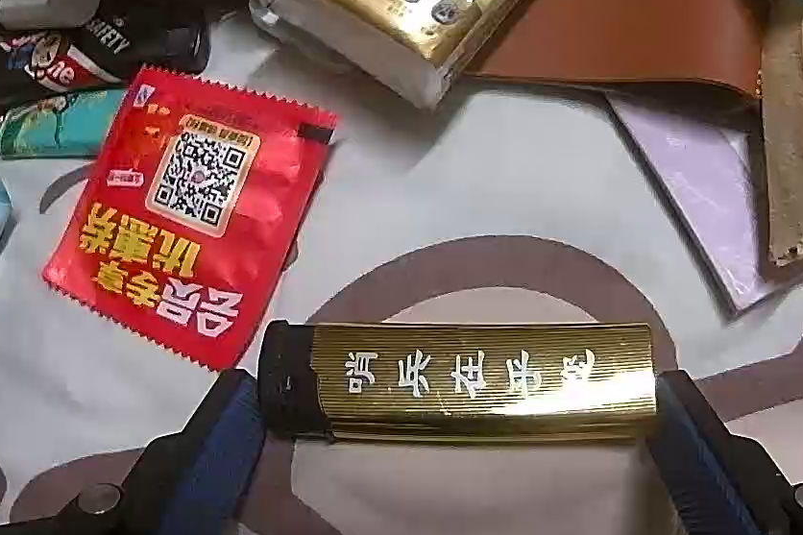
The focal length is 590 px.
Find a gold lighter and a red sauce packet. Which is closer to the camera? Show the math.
Gold lighter: pixel (342, 382), depth ≈ 10.9 cm
Red sauce packet: pixel (187, 217), depth ≈ 12.9 cm
Comparison: 10.9 < 12.9
Closer to the camera: gold lighter
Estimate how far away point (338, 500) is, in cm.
10.8
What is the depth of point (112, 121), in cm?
14.2
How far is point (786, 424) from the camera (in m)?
0.108
